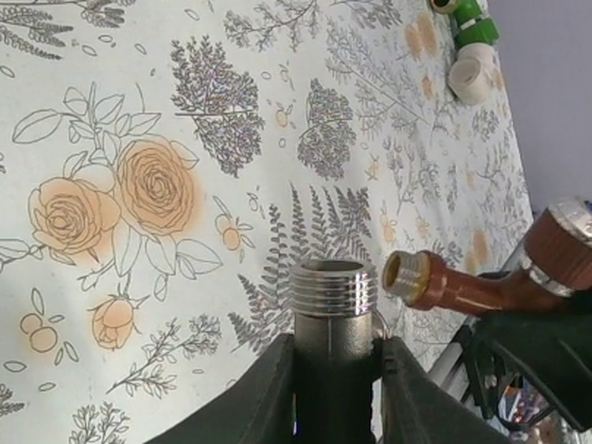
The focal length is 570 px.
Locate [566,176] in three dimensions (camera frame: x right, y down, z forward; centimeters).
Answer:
(37.0, -6.3, 75.5)

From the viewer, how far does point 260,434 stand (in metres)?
0.082

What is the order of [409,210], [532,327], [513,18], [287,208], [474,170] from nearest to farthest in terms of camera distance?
[532,327] < [287,208] < [409,210] < [474,170] < [513,18]

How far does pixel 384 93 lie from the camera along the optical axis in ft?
1.369

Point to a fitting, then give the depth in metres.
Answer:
(330, 301), 0.120 metres

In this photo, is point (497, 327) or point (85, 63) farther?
point (497, 327)

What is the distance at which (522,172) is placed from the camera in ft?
2.387

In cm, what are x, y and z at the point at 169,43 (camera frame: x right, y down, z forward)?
(-5.3, -7.5, 25.2)

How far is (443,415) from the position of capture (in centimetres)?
8.6

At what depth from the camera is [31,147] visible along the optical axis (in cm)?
19.4

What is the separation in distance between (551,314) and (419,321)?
16.3 centimetres

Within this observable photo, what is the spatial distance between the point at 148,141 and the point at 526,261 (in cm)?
17.1

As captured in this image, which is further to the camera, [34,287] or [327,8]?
[327,8]

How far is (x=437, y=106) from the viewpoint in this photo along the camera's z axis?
0.503m

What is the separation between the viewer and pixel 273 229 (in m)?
0.288

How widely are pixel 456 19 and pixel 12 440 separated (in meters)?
0.532

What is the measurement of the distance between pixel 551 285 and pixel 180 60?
0.189 meters

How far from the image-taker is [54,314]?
7.43 inches

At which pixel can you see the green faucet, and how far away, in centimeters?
[468,5], 55.3 centimeters
